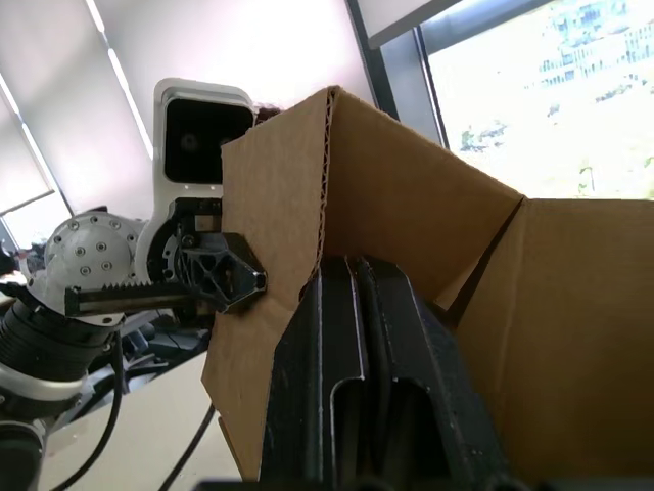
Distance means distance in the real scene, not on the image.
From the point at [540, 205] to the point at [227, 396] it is 118 mm.
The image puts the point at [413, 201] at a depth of 103 mm.
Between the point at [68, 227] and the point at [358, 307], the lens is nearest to the point at [358, 307].
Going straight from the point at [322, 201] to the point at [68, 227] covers 214 mm.
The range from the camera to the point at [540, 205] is 103 mm.
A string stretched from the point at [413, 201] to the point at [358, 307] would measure 43 mm.
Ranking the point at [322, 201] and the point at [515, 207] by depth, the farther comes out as the point at [515, 207].
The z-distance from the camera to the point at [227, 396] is 142 mm.
